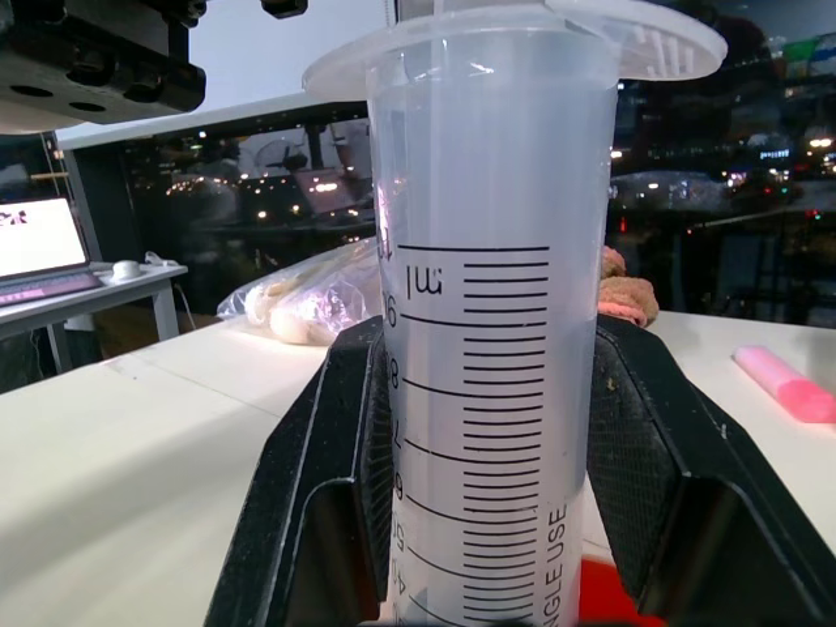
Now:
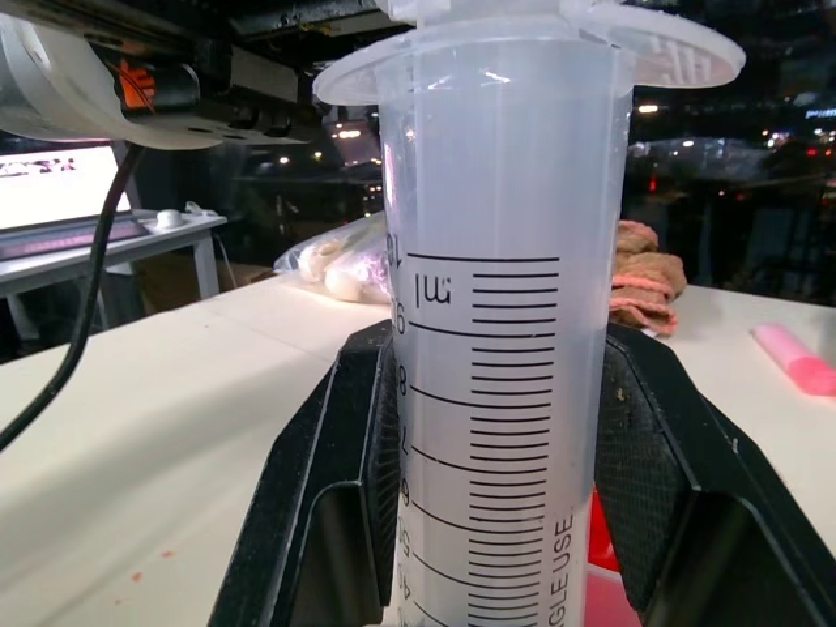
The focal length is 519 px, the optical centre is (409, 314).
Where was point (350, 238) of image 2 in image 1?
[300, 277]
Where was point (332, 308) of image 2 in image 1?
[278, 353]
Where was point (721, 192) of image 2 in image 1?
[689, 231]
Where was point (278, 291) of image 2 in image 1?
[222, 337]
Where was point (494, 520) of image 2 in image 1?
moved
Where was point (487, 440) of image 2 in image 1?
moved
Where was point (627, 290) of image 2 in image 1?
hidden
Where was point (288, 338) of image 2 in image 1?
[224, 384]
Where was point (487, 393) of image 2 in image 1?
moved
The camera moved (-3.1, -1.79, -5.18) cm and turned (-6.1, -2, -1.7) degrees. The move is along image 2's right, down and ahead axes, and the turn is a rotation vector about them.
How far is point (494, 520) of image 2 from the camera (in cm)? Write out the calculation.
In image 1: it moved, so can't triangulate
Depth ≈ 8.0 cm
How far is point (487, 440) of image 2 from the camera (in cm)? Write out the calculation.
In image 1: it moved, so can't triangulate
Depth ≈ 7.6 cm
